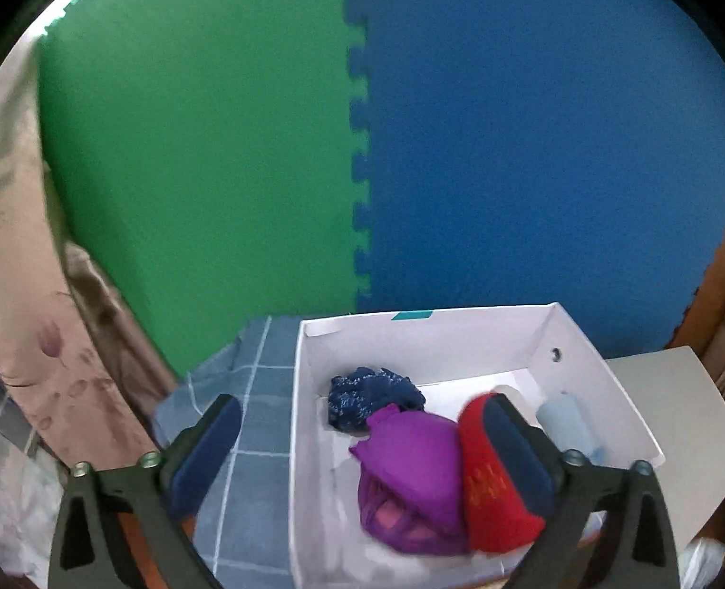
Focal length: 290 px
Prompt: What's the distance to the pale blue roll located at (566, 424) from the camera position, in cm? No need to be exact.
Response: around 23cm

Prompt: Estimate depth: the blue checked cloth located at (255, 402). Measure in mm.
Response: around 325mm

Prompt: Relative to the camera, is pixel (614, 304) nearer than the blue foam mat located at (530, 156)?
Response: no

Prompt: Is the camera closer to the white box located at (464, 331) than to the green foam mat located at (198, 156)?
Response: yes

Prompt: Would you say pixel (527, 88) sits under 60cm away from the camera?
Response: yes

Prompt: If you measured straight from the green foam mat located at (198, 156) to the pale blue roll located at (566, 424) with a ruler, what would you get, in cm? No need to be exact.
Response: around 59cm

